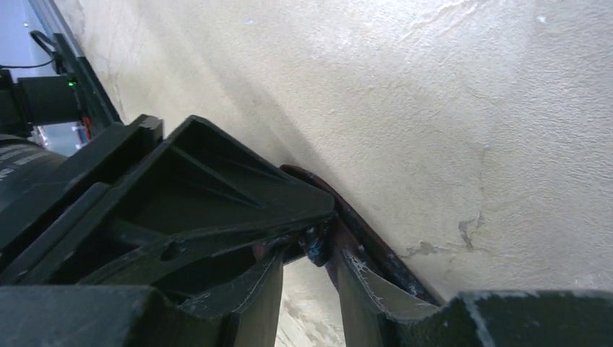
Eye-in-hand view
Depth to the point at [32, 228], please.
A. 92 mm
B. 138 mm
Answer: A
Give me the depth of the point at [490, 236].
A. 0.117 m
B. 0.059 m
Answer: A
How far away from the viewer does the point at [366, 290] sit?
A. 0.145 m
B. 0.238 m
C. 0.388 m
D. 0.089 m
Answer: D
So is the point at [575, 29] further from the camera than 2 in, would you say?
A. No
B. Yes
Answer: B
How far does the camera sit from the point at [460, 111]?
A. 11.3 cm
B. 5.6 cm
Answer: A
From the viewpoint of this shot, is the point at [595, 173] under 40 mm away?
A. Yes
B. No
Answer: B
